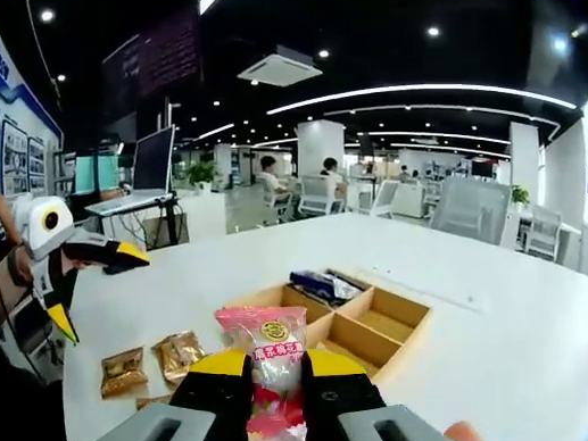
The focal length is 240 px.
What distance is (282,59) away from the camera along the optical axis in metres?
2.578

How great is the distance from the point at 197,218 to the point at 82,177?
1.052 meters

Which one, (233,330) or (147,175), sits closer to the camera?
(233,330)

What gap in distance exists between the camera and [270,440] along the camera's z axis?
0.441 ft

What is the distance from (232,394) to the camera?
60 millimetres

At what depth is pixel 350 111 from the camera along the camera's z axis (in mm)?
4960

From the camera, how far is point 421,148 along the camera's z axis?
4.913 meters

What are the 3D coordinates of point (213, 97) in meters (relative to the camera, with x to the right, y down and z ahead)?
(-1.634, -2.637, 4.365)

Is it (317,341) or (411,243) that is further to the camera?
(411,243)

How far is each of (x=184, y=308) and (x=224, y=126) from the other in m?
5.604

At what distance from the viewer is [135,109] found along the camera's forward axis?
0.751 metres

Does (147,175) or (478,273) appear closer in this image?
(478,273)

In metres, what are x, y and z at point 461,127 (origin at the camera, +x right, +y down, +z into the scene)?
(4.006, -2.297, 4.396)

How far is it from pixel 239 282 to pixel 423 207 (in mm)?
4844

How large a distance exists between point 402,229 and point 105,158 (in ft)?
6.081

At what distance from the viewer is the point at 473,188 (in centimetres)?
99.9

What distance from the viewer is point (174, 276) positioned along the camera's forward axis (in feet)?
1.475

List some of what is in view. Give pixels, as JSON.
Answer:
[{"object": "crinkly red-and-clear packet", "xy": [271, 357]}]
